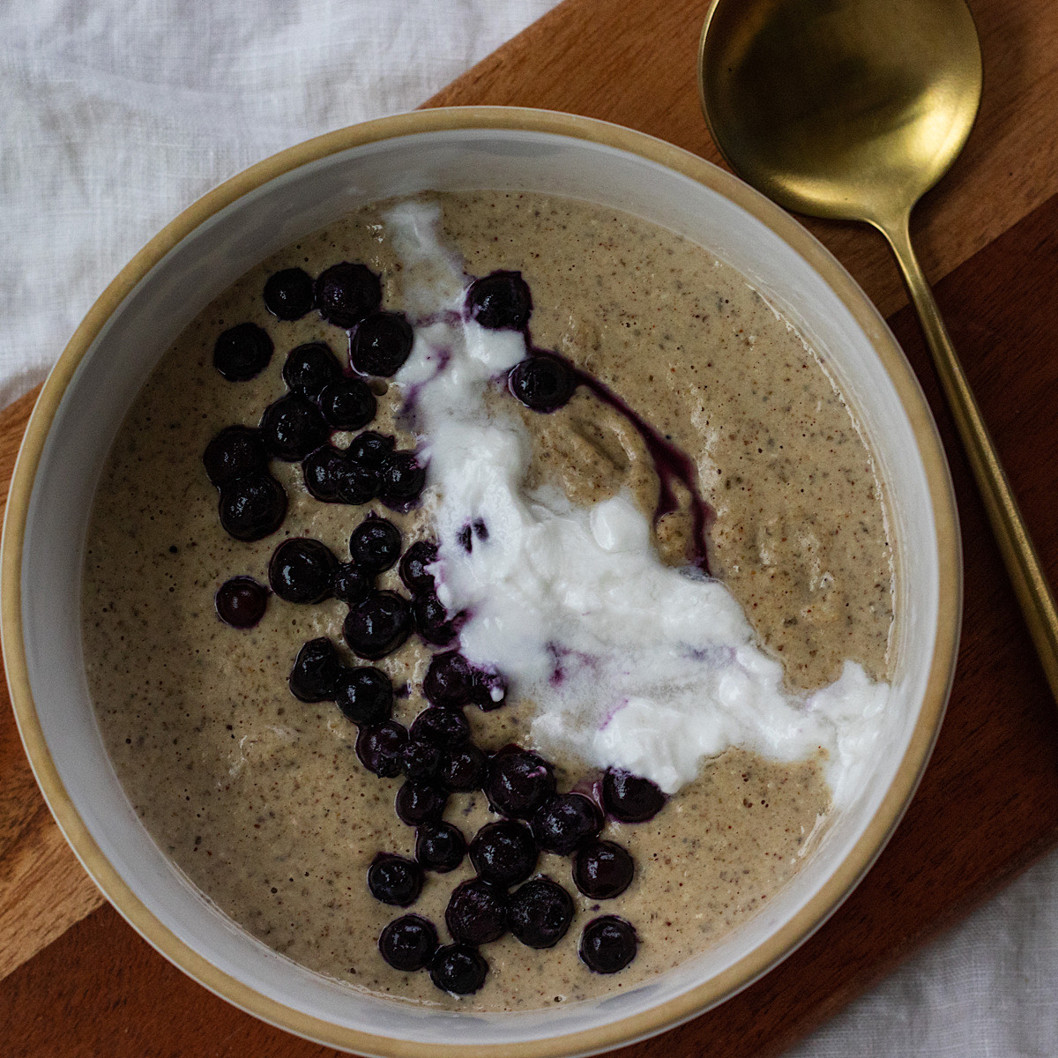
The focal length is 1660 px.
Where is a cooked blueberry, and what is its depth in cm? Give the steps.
Position in the image: (339, 477)
Opposite edges: (301, 464), (376, 492)
Span in the image = sqrt((376 - 301)^2 + (492 - 464)^2) = 80 px
True span: about 1.3 cm
Distance = focal length * true span / span in the image = 1660 * 1.3 / 80 = 27.0 cm
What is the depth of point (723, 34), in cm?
27.4
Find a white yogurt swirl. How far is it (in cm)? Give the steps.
Position in the image: (593, 584)
Opposite edges: (391, 212), (835, 800)
Span in the image = sqrt((835 - 391)^2 + (800 - 212)^2) = 737 px
True span: about 12.1 cm
Distance = focal length * true span / span in the image = 1660 * 12.1 / 737 = 27.3 cm
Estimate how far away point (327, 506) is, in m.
0.27
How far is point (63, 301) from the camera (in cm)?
30.6
